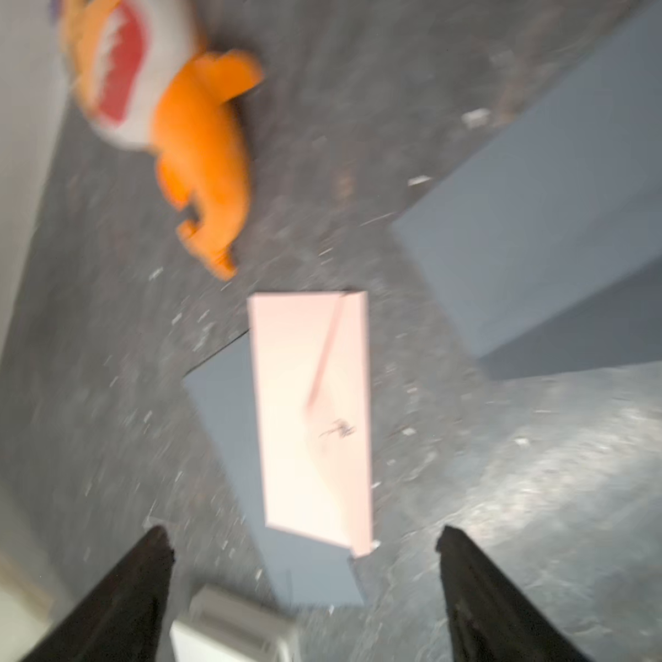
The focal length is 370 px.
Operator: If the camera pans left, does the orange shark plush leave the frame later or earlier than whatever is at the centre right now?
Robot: later
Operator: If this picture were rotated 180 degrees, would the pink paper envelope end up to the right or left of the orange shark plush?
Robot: left
